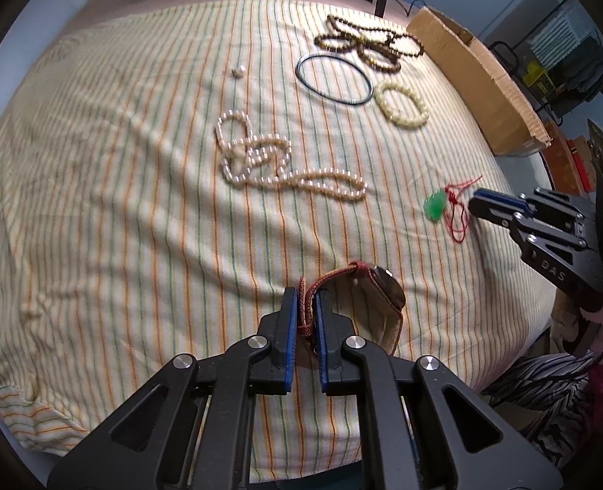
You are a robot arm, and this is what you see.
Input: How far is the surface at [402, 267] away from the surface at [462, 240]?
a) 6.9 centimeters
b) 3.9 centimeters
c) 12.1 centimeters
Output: a
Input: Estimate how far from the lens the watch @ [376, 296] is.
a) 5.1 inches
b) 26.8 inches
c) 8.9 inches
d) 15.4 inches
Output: a
